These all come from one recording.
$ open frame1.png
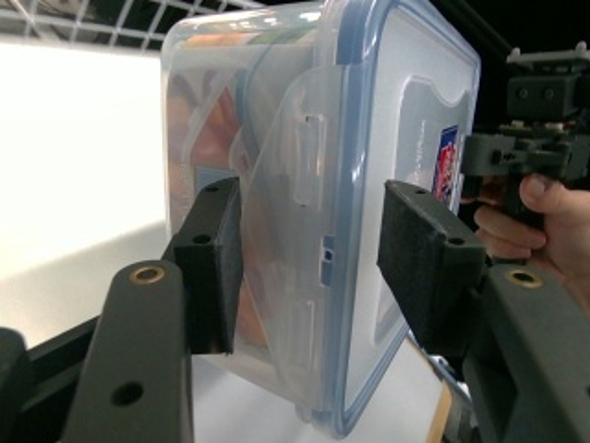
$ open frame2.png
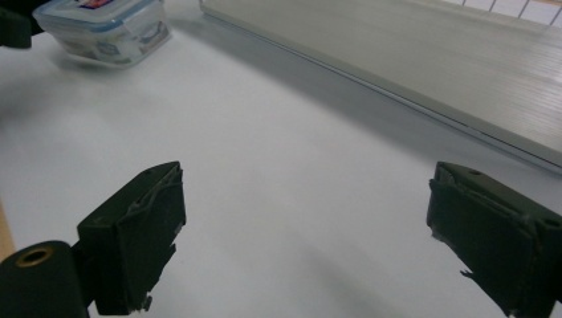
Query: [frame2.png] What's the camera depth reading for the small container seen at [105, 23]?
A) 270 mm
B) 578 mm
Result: A
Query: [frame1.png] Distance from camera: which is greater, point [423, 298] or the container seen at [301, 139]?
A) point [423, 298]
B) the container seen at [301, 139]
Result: B
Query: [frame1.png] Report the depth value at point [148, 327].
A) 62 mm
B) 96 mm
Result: A
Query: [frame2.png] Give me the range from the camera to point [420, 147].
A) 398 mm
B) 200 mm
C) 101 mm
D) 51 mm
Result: B
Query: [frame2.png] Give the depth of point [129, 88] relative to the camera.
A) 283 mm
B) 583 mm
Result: A
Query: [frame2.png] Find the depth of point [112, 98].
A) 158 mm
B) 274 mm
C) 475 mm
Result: B
